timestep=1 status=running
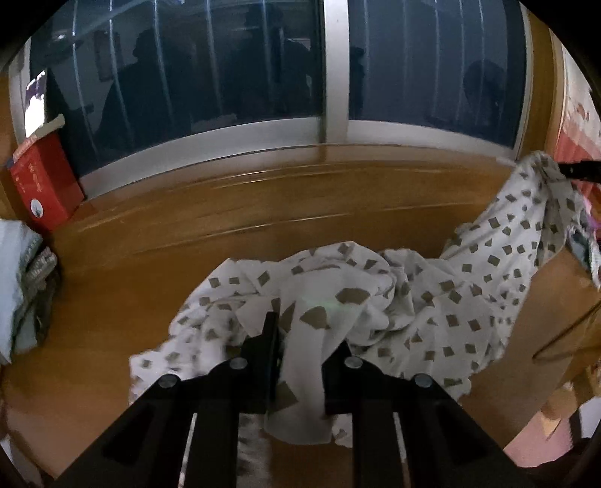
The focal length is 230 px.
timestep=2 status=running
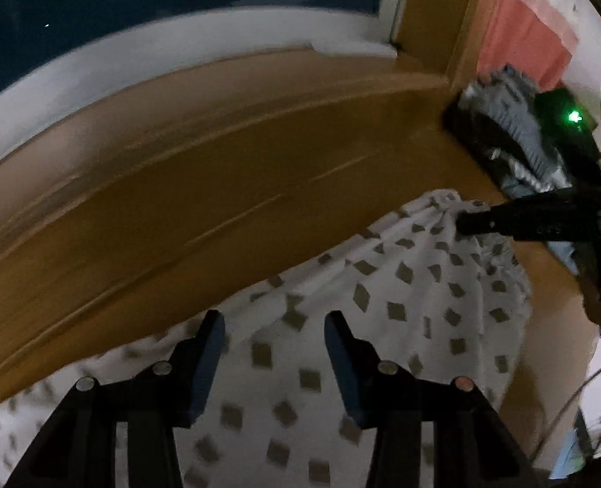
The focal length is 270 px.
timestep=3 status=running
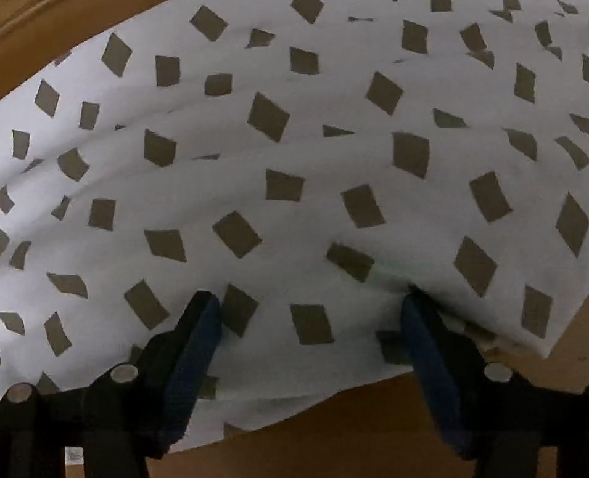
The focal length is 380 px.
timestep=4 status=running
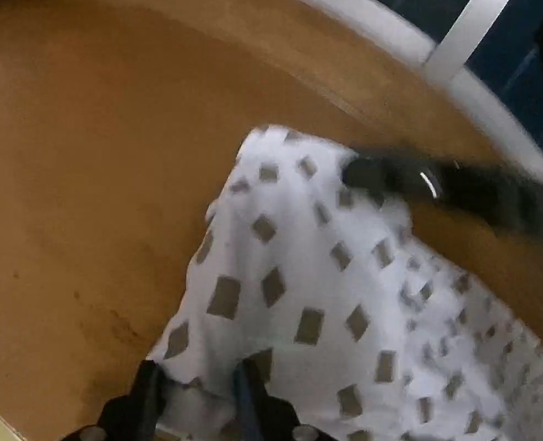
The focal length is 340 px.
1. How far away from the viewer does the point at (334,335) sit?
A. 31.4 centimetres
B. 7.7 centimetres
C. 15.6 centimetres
C.
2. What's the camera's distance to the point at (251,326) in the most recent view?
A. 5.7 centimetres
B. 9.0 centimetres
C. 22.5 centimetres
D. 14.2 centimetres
D.
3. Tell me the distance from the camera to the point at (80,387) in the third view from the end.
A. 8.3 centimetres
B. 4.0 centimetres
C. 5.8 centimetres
C.
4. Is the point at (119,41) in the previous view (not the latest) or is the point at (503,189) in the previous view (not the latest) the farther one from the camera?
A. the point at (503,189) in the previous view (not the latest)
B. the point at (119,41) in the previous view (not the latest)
B.
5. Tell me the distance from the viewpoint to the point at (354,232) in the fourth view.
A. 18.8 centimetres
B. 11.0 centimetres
A.
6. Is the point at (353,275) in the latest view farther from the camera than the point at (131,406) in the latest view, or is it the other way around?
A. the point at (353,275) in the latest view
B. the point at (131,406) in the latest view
A.
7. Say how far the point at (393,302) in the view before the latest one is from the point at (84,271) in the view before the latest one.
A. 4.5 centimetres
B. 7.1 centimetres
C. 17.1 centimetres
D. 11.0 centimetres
D.
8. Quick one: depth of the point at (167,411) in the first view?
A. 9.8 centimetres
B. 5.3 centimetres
B.
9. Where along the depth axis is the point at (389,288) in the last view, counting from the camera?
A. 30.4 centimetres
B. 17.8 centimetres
B.
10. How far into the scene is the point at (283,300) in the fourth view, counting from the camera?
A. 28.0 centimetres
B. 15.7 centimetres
B.
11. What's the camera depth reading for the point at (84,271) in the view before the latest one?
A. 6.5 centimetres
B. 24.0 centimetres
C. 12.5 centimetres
C.
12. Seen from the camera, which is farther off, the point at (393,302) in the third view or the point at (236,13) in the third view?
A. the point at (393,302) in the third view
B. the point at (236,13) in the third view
B.
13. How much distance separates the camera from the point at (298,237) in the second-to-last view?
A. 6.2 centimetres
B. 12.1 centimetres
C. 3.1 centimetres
B.
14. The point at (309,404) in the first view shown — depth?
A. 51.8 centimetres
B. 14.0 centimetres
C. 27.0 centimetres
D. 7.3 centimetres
D.
